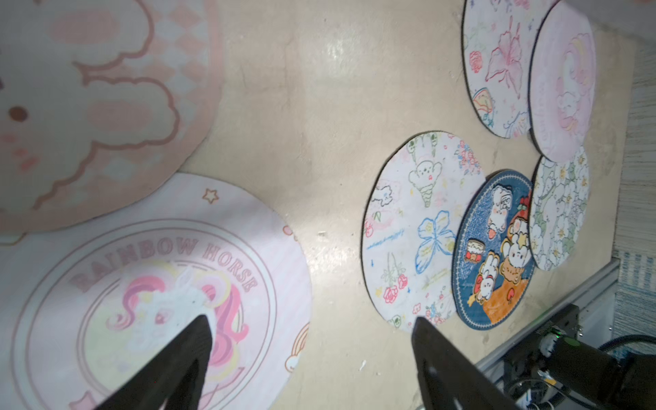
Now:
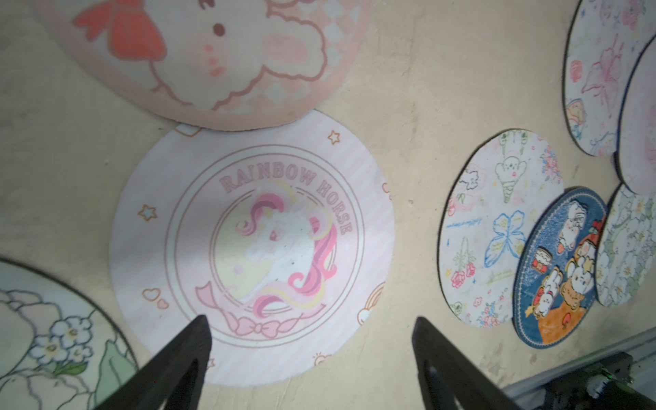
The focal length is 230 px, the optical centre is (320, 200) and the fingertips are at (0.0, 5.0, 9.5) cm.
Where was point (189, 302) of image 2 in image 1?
out of view
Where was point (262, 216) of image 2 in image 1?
[139, 302]
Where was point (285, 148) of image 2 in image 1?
[149, 223]
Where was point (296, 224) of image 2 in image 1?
[186, 299]
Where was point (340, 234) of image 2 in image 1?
[244, 292]
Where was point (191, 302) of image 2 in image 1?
out of view
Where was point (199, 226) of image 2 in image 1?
[55, 337]
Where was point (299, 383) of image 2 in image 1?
out of view
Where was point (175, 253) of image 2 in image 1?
[30, 376]
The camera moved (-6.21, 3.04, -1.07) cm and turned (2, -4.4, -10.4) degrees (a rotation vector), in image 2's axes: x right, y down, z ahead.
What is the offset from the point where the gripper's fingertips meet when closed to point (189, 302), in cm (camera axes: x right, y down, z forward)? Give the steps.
Same point in image 1: out of view, so can't triangulate
Depth ≈ 13.7 cm
Right of the camera ≈ -7.9 cm
Down from the camera ≈ 5.7 cm
From the fingertips = (right, down, depth) - fingertips = (-7.9, 5.7, 13.7) - (0.0, 5.0, 9.5) = (-7.9, 0.7, 4.2) cm
Between the fingers? no
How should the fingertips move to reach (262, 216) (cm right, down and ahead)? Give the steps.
Same point in image 1: (139, 302)
Lens distortion: small
Without the rotation = (139, 302) rotated by (-2, 4.4, 10.4) degrees = (149, 274)
Parallax in x = 149 - 262 = -113 px
Pixels from centre = 149 - 320 = -171 px
Depth = (focal length × move right - pixels from centre × move ahead) / parallax = (230 × (-6.21) - (-171) × (-1.07)) / (-113) = (-1428.3 - 182.97) / (-113) = -1611.27 / (-113) = 14.3 cm
Right of the camera = (x - centre x) × depth / focal length = (262 - 320) × 14.3 / 230 = -3.6 cm
Down from the camera = (y - centre y) × depth / focal length = (216 - 200) × 14.3 / 230 = 1.0 cm
From the fingertips = (right, down, depth) - fingertips = (-3.6, 1.0, 14.3) - (0.0, 5.0, 9.5) = (-3.6, -4.0, 4.8) cm
Between the fingers? no
